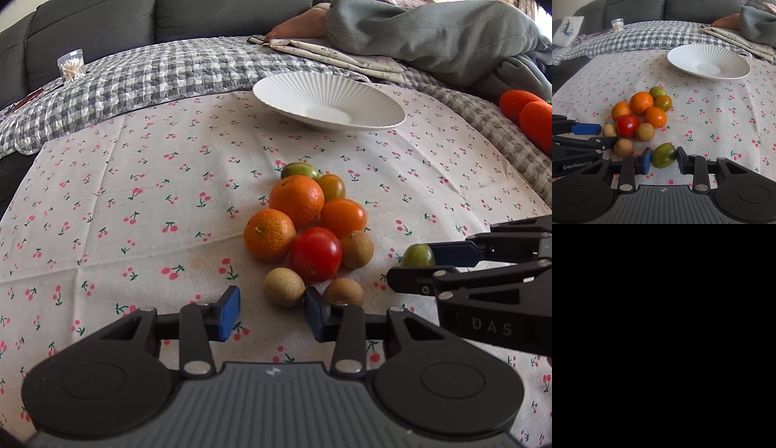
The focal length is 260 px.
Q: Which is nearer in depth, the white ribbed ceramic plate at <276, 89> or the glossy red tomato at <315, 254>?
a) the glossy red tomato
b) the white ribbed ceramic plate
A: a)
Q: Depth check: which is nearer the camera, the surface at <342, 279> or the smooth orange tomato at <343, 217>?
a) the smooth orange tomato at <343, 217>
b) the surface at <342, 279>
A: b)
Q: What distance is there between the glossy red tomato at <315, 254> and the smooth orange tomato at <343, 217>?
a) 0.9 inches
b) 1.8 inches
A: b)
Q: Who is nearer to the camera, the surface at <348, 312> or the surface at <247, 126>?
a) the surface at <348, 312>
b) the surface at <247, 126>
A: a)
Q: What's nearer the camera in this picture, the surface at <162, 199> or the surface at <390, 61>?
a) the surface at <390, 61>
b) the surface at <162, 199>
A: b)
